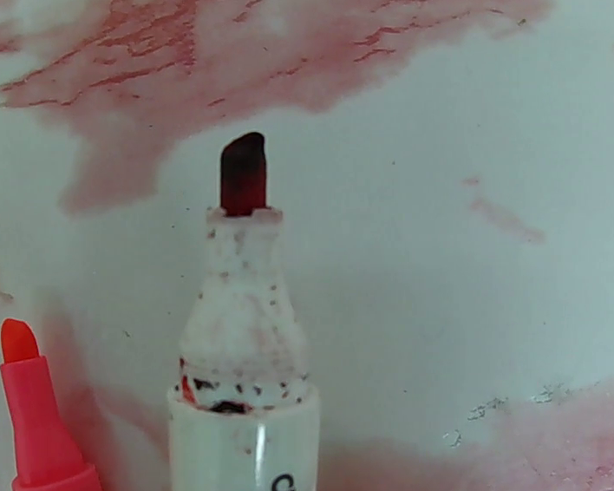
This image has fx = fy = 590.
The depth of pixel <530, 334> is 86 mm.
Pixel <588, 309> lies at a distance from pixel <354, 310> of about 38 mm.
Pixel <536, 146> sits 87 mm from the camera.
